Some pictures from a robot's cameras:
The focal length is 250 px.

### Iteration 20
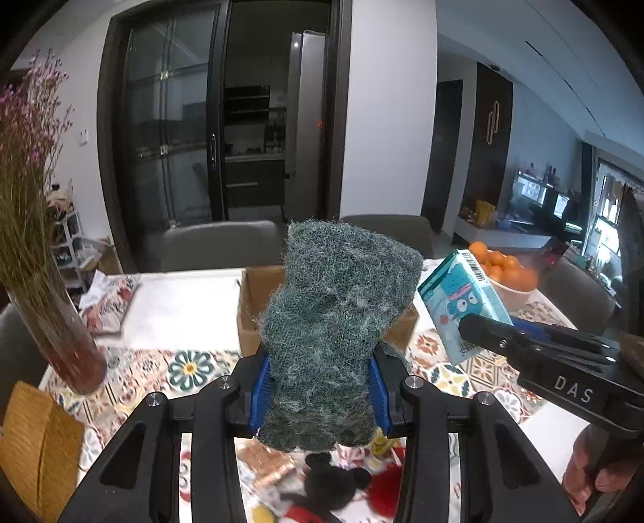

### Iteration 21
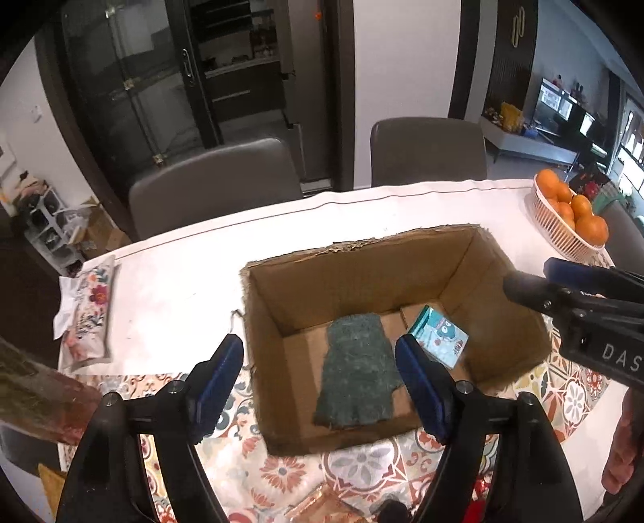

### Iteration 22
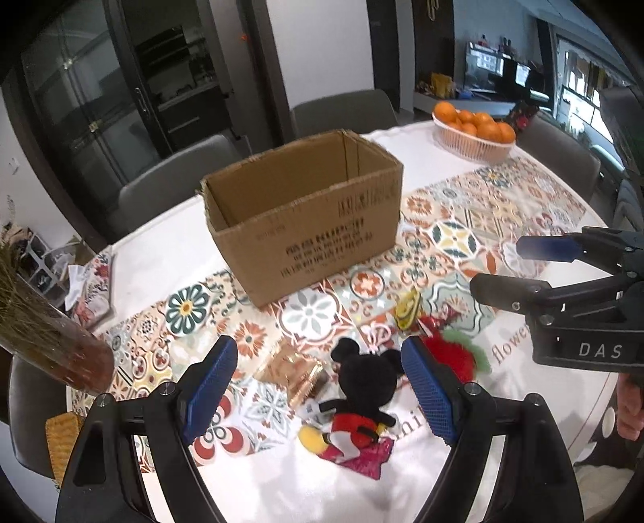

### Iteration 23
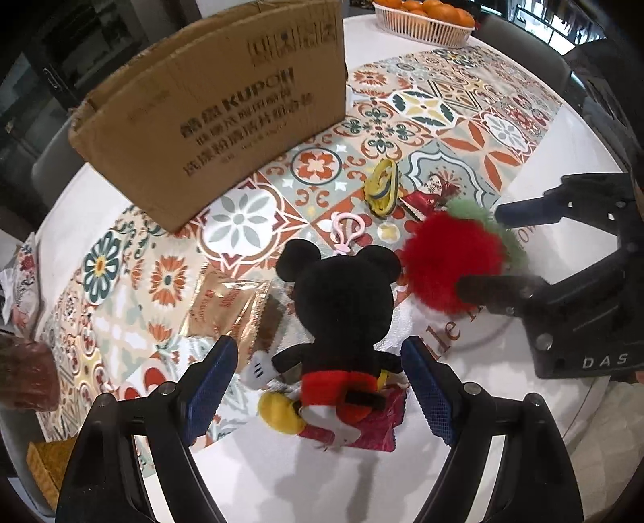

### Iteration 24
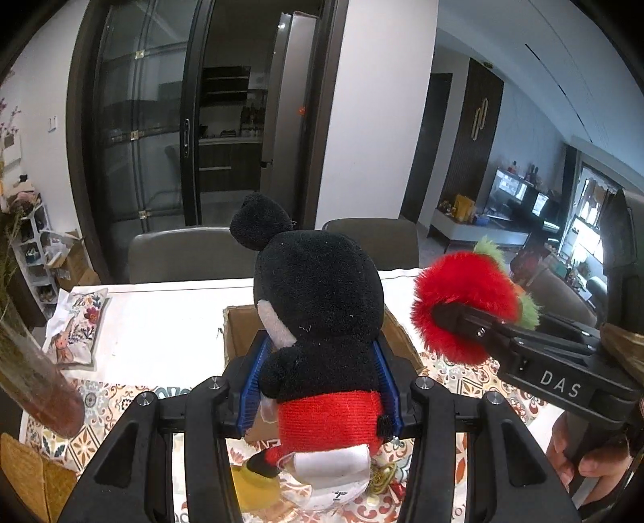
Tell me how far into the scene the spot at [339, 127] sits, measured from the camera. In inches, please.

approx. 46.7 inches

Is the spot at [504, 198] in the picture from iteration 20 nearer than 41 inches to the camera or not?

no

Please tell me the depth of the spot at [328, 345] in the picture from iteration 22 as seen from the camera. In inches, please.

approx. 12.3 inches

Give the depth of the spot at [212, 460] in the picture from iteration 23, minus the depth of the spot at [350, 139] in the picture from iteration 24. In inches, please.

-42.8 inches

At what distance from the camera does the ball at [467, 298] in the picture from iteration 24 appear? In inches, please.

approx. 4.9 inches

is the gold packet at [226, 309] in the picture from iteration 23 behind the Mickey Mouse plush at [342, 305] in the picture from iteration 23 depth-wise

yes

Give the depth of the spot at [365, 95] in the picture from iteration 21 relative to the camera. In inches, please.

approx. 39.0 inches

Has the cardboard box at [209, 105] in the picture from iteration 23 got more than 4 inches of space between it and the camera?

yes

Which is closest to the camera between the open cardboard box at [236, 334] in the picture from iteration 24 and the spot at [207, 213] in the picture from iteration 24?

the open cardboard box at [236, 334] in the picture from iteration 24

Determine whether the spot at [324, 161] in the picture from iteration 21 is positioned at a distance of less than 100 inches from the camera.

yes

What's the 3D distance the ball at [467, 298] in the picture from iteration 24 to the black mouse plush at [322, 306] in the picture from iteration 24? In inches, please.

approx. 3.6 inches

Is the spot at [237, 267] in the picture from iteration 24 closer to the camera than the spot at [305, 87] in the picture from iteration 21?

yes

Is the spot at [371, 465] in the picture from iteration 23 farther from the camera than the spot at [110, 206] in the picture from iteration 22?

no

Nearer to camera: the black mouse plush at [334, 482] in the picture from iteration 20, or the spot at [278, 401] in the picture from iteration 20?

the spot at [278, 401] in the picture from iteration 20

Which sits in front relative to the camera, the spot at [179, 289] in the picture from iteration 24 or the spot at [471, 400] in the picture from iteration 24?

the spot at [471, 400] in the picture from iteration 24

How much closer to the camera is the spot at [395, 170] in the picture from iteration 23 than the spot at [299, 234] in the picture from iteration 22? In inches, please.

3.1 inches

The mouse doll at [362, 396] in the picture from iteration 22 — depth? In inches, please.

approx. 8.8 inches

